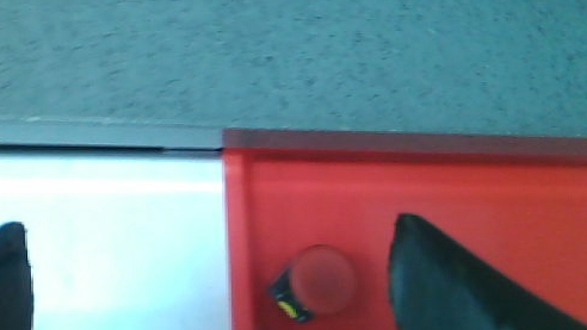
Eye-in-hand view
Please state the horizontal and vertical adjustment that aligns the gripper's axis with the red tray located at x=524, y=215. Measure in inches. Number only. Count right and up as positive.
8.8, -6.1
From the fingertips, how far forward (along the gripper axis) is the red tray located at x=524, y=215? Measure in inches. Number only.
10.9
